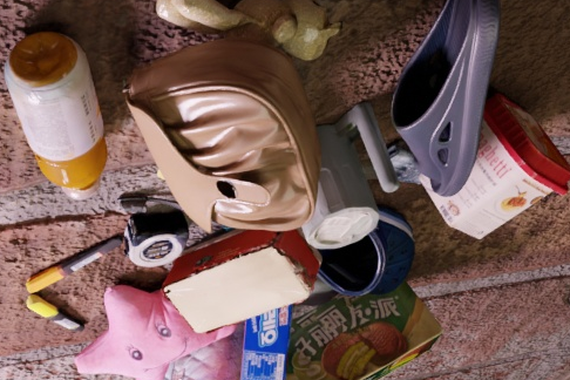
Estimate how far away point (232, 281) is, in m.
1.166
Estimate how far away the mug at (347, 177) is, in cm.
110.5
